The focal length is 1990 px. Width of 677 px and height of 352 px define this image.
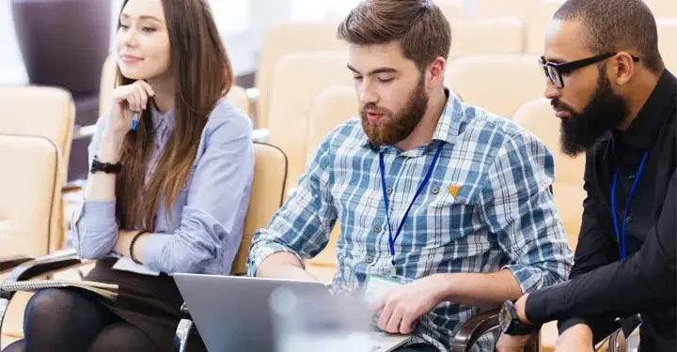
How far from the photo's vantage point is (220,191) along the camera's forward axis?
4.32 metres

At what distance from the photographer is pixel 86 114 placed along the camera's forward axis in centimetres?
909

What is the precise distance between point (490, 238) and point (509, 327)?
0.45 meters

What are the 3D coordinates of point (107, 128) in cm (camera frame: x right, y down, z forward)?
(-52, -11, 445)

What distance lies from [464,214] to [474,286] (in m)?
0.20

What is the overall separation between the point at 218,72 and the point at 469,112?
85cm

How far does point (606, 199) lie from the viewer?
3533mm

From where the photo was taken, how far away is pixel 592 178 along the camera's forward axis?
11.8 ft

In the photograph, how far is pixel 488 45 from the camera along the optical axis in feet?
24.2

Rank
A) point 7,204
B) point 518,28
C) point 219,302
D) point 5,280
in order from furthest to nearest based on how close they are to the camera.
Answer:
point 518,28, point 7,204, point 5,280, point 219,302

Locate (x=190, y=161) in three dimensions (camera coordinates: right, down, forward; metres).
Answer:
(-0.33, -0.03, 4.38)

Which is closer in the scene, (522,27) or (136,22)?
(136,22)

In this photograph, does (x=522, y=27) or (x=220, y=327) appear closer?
(x=220, y=327)

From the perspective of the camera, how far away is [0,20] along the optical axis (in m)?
8.79

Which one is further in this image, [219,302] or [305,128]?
[305,128]

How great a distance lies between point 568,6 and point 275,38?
4.54m

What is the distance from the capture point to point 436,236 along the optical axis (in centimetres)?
380

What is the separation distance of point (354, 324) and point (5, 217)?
6.50 ft

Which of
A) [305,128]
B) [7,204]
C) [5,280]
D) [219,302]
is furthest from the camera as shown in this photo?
[305,128]

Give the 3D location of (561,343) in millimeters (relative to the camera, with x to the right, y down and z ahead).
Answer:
(375, 281, 3354)

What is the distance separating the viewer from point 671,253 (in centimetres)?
293

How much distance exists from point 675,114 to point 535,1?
5252 mm

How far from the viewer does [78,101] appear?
9077 mm
